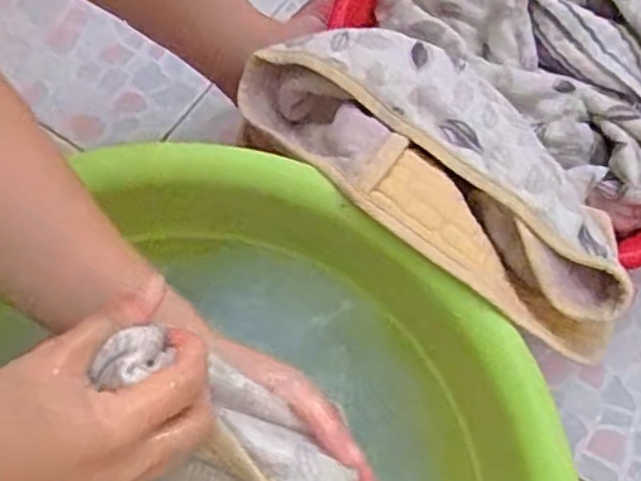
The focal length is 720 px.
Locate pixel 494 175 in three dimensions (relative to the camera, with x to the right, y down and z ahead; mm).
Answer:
(122, -45, 498)

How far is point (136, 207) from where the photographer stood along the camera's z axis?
525 millimetres

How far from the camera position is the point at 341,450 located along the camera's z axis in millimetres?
402

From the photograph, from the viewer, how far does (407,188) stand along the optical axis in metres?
0.490

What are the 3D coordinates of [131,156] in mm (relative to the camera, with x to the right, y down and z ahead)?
(-132, -58, 502)

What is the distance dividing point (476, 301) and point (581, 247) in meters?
0.082

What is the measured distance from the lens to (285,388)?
0.412 m

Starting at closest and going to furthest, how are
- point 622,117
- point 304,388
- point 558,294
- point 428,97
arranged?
point 304,388 < point 558,294 < point 428,97 < point 622,117

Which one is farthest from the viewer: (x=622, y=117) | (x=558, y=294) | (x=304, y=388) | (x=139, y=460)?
(x=622, y=117)

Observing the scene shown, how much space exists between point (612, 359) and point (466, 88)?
295mm

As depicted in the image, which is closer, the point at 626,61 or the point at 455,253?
the point at 455,253

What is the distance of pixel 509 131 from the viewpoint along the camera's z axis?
518mm

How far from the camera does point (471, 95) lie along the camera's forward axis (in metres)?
0.527

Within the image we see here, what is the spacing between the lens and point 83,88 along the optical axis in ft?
2.448

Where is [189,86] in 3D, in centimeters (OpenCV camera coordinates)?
(-13.4, -15.8, 73.5)

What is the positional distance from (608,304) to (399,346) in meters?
0.150

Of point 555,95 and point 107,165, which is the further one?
point 555,95

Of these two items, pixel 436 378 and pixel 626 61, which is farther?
pixel 626 61

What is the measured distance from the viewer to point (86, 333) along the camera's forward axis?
34.1 cm

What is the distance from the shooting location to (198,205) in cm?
51.7

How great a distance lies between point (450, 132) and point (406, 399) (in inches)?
7.84

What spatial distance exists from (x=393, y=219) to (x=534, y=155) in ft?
0.394

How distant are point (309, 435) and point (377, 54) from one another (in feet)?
0.941
